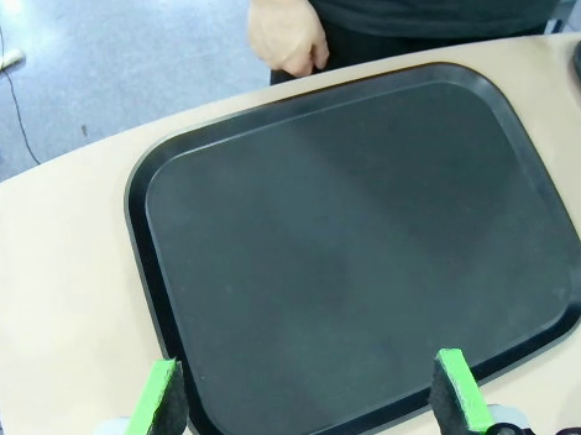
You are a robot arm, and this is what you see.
Check which of the spot at 286,41 and the spot at 48,188 is farther from the camera. -> The spot at 286,41, by depth.
Work out whether the spot at 199,27 or the spot at 250,152 is the more distant one. -> The spot at 199,27 is farther.
I want to know how far the spot at 403,313 is from the camera. Roughly is fine. -> Its depth is about 32 centimeters.
Give me the depth of the spot at 440,258. Roughly is fine. -> The spot at 440,258 sits about 33 centimeters away.
